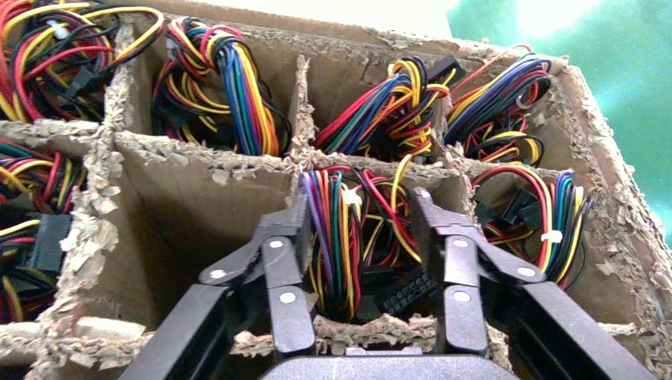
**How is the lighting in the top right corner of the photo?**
It is bright there, with a glare reflecting off the green surface.

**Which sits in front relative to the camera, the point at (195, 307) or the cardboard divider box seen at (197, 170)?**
the point at (195, 307)

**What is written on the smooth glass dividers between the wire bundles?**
The dividers are frayed cardboard, not glass.

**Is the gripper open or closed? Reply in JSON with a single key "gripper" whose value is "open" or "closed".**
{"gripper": "open"}

